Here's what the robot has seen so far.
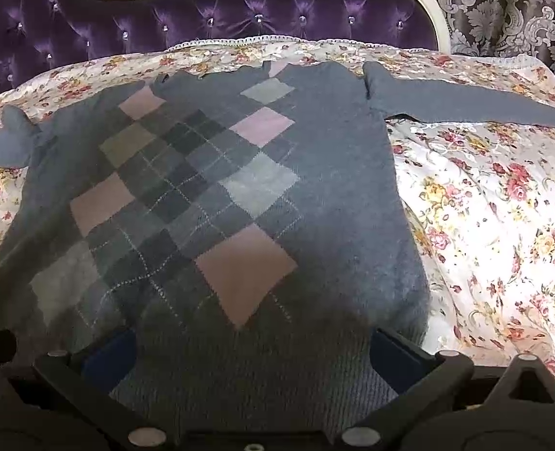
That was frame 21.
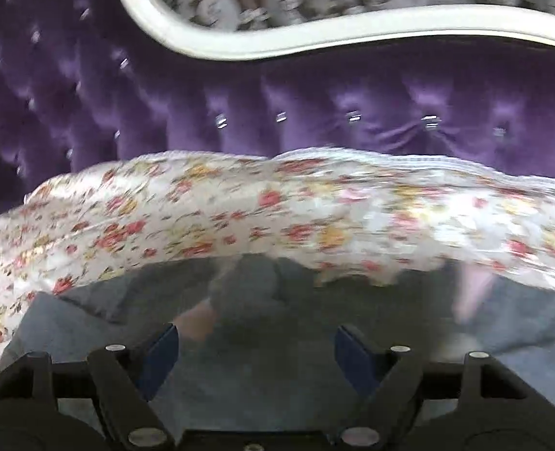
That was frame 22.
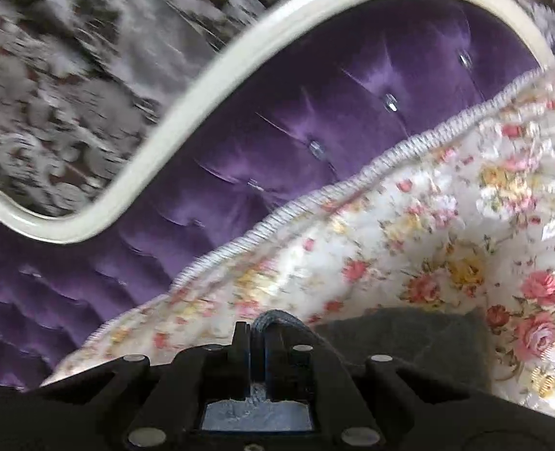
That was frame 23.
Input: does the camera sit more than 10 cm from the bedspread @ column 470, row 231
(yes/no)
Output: yes
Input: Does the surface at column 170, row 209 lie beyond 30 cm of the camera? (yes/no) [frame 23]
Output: yes
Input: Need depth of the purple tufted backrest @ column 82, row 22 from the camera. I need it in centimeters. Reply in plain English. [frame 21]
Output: Close to 61.1 cm.
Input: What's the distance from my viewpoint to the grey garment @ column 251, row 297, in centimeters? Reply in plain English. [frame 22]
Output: 24.4 cm from the camera.
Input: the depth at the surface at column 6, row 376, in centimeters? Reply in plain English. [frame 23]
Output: The depth is 55.3 cm.
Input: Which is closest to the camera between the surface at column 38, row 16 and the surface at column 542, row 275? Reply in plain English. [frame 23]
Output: The surface at column 542, row 275 is the nearer one.
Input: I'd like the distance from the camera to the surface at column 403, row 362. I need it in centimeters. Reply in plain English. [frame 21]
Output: I'd say 10.2 cm.
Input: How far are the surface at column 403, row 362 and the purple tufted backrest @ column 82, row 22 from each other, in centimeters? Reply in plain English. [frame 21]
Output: My estimate is 84.0 cm.
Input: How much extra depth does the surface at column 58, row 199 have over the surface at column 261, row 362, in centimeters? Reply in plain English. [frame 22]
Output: Around 28.0 cm, I think.
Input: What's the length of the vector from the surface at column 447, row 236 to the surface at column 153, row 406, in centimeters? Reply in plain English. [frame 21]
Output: approx 27.2 cm
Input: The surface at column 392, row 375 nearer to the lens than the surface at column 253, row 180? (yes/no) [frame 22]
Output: yes
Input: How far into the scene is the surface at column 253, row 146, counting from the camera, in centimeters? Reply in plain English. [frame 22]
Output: That's 49.3 cm.
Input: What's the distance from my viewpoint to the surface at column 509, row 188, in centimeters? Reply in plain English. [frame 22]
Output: 32.0 cm.
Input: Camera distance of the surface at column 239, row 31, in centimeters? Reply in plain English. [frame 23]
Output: Its depth is about 36.6 cm.
